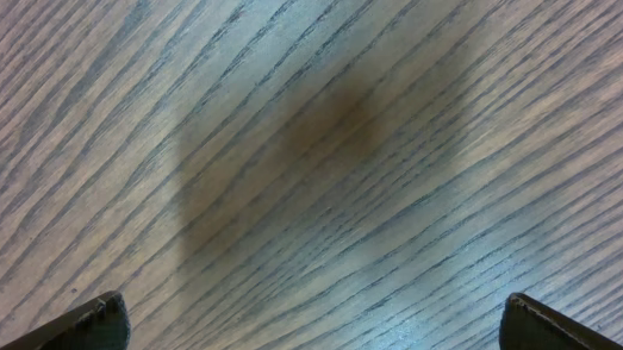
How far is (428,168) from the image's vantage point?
147 mm

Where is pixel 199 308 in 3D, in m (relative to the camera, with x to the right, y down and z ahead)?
(-0.049, 0.058, 0.169)

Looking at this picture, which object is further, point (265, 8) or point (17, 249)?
point (17, 249)

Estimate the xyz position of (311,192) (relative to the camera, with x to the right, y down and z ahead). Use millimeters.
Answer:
(0, 7, 152)

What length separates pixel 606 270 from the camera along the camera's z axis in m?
0.156

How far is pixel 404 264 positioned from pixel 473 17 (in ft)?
0.318

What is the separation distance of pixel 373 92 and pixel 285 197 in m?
0.052

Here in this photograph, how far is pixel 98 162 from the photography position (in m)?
0.153

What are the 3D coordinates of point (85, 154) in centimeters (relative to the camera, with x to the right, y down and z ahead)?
(-9.0, -0.8, 15.2)

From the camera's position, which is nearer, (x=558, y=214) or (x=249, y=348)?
(x=558, y=214)

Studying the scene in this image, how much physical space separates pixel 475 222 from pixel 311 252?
0.067 metres

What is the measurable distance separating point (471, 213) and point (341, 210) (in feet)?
0.167

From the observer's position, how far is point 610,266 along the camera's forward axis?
0.508 feet

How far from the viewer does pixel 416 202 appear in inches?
5.96

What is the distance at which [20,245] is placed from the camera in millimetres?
164

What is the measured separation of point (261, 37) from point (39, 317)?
0.521 feet

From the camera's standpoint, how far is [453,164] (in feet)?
0.481

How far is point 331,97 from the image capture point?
0.142 metres

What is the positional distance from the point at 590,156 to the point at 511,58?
4.9cm

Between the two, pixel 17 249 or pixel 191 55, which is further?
pixel 17 249

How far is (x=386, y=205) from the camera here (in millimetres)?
152
